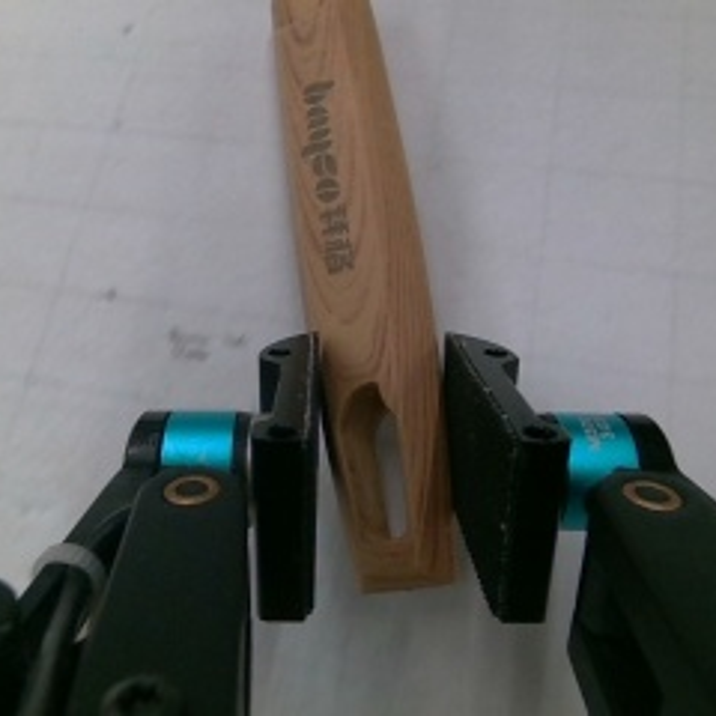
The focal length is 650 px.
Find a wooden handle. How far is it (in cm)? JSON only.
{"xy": [359, 252], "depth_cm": 9.6}
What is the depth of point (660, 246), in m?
0.119
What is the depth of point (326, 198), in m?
0.102
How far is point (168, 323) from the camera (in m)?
0.127
